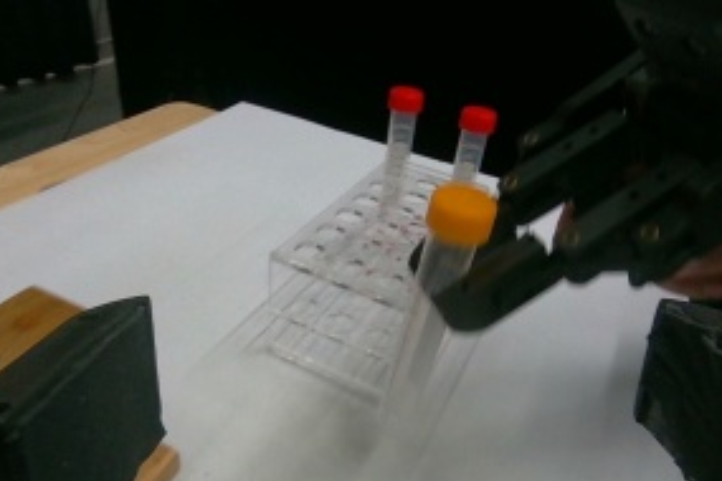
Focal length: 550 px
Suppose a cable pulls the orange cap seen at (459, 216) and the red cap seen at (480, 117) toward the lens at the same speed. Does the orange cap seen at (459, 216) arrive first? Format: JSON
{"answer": "yes"}
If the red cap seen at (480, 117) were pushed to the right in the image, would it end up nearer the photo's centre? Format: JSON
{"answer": "no"}
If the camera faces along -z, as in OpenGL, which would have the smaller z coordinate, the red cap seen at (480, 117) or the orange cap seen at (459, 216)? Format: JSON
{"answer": "the red cap"}
